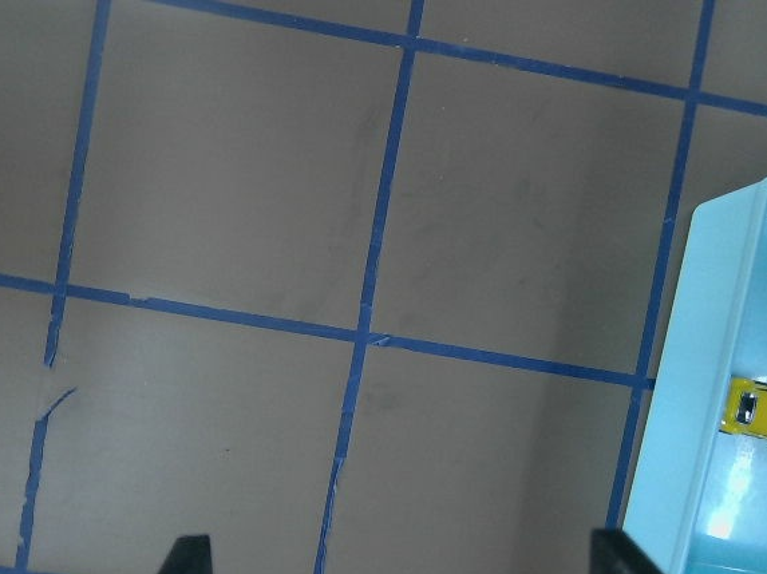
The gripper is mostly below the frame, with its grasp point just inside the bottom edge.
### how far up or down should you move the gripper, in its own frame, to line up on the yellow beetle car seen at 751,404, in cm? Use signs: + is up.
-3.9

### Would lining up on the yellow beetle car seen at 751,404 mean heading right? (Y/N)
Y

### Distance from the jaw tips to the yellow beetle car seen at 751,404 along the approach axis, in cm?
32.8

